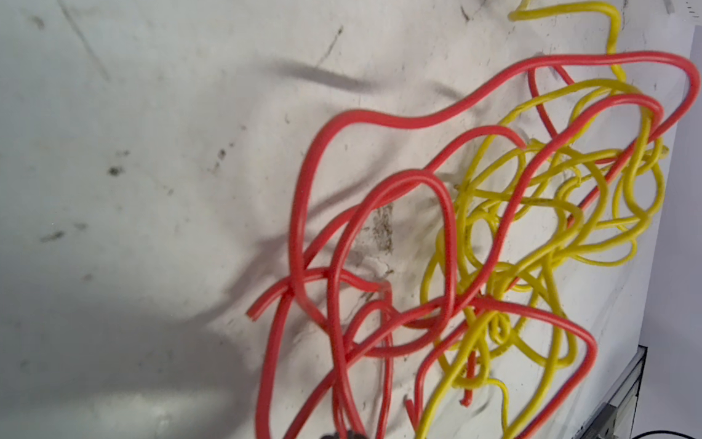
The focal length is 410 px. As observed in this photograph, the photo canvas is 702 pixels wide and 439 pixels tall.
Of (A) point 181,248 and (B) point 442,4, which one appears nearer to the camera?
(A) point 181,248

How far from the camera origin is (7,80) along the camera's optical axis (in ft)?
0.20

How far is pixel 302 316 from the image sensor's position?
4.33 inches

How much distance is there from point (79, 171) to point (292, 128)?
0.04 meters

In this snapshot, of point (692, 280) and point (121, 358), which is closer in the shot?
point (121, 358)

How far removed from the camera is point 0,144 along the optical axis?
6.0 cm

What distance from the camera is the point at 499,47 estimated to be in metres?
0.17

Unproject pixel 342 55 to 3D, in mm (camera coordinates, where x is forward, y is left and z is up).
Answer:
(105, 2, 39)

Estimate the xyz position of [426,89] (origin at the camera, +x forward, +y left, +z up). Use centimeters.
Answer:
(13.4, -2.4, 3.9)

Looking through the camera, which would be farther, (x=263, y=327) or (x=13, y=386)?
(x=263, y=327)

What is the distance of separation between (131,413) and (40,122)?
0.05 meters

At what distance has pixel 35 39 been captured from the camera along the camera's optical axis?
0.201 ft

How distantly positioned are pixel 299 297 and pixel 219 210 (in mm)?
27

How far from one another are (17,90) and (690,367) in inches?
31.25

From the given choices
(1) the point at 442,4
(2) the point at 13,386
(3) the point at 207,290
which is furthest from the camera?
(1) the point at 442,4

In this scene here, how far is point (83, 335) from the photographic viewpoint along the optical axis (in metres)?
0.07

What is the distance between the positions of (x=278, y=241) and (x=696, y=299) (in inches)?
28.05

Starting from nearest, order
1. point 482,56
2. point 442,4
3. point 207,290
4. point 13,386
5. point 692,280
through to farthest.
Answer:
point 13,386
point 207,290
point 442,4
point 482,56
point 692,280

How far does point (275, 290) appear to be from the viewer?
0.10 meters

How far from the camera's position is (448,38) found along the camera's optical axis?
0.14 meters

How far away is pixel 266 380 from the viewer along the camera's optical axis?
9.6cm

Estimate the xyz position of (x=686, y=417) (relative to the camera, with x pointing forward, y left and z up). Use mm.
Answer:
(609, -488, -269)

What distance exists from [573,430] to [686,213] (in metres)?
0.41
